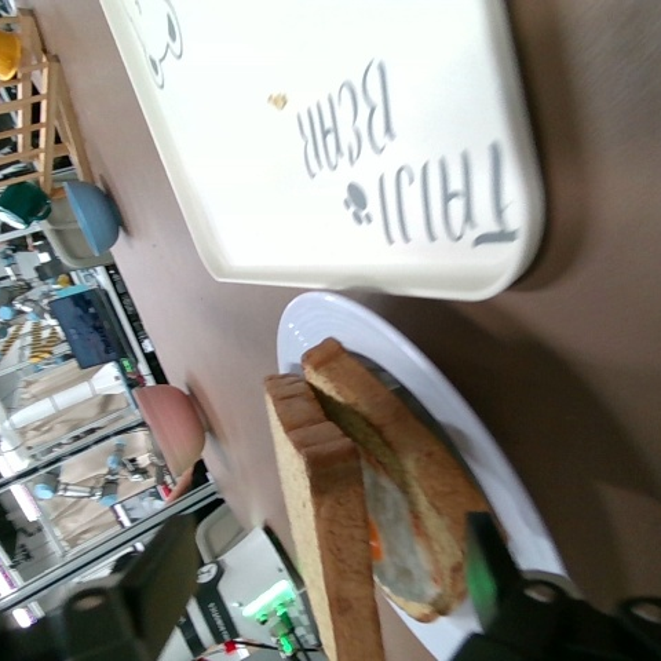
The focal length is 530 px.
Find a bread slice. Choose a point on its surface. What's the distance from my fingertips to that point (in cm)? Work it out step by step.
Where the fingertips would meet: pixel (331, 526), depth ≈ 16.4 cm
Bread slice: pixel (401, 450), depth ≈ 20.8 cm
Forward = object depth - fingertip depth = 20.8 - 16.4 = 4.4 cm
Right of the fingertips ≈ 2.4 cm
Down from the fingertips ≈ -1.3 cm
Distance = √(forward² + right² + down²) = √(4.4² + 2.4² + (-1.3)²) = 5.2 cm
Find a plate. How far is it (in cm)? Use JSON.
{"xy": [316, 316], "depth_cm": 24.7}
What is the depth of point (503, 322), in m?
0.190
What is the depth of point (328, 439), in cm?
19.5
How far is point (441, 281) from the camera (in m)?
0.198
